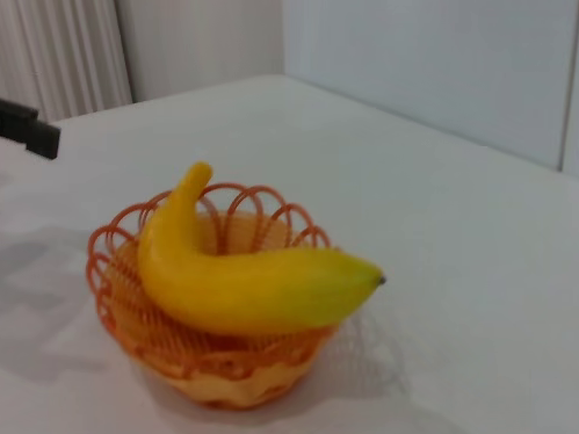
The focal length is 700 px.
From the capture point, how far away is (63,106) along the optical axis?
61.50 inches

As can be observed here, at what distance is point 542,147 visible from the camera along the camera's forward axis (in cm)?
54.3

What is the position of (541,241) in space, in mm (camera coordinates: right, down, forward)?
(154, 15, 437)

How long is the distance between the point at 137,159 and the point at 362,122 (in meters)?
0.21

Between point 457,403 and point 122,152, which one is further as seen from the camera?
point 122,152

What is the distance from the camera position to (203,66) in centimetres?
121.7

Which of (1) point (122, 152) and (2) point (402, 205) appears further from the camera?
(1) point (122, 152)

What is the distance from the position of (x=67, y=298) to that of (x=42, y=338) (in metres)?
0.04

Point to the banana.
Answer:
(241, 283)

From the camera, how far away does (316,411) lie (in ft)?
1.03

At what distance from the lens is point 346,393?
0.32 m

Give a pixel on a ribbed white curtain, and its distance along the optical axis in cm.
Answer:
[9,16], 141.2 cm

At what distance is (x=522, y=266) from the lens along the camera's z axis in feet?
1.35

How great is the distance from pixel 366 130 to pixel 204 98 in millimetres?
220

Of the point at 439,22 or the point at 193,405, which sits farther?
the point at 439,22

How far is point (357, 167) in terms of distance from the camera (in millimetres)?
563

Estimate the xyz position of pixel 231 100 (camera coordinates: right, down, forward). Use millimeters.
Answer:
(-64, -128, 765)

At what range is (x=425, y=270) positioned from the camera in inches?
16.27

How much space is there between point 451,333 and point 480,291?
0.144 feet

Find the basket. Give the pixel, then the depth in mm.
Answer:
[218,370], 284 mm
